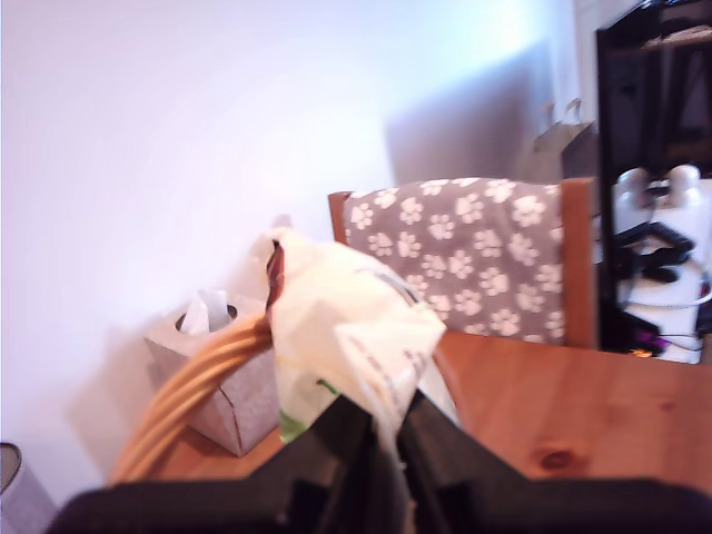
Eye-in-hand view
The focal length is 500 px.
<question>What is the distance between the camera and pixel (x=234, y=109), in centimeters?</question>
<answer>60.3 cm</answer>
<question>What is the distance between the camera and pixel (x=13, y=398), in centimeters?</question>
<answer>44.9 cm</answer>
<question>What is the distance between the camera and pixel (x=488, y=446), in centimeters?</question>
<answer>43.7 cm</answer>
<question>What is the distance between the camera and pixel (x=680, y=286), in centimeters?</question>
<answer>118.3 cm</answer>
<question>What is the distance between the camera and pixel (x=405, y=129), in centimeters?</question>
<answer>90.1 cm</answer>
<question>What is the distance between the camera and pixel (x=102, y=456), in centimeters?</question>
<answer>51.7 cm</answer>
